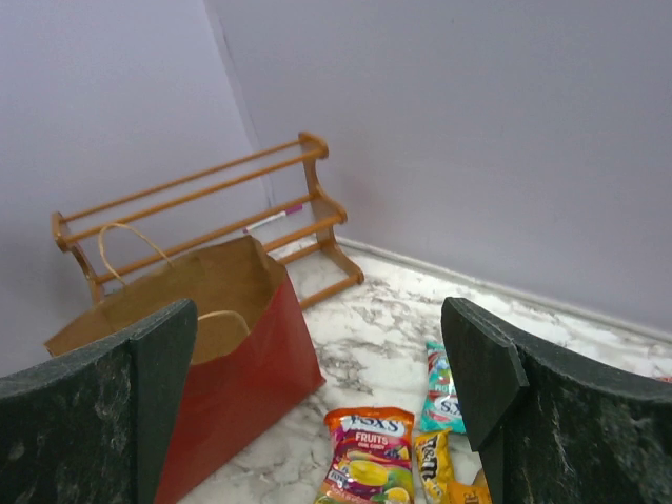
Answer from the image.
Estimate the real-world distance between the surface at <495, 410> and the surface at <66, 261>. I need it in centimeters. 89.8 cm
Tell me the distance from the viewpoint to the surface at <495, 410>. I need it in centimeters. 10.1 cm
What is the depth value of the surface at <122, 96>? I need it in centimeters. 80.8 cm
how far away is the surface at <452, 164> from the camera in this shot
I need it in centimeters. 77.8 cm
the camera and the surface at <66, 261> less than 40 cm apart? no
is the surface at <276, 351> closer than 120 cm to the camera yes
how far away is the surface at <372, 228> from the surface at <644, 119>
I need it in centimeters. 56.5 cm
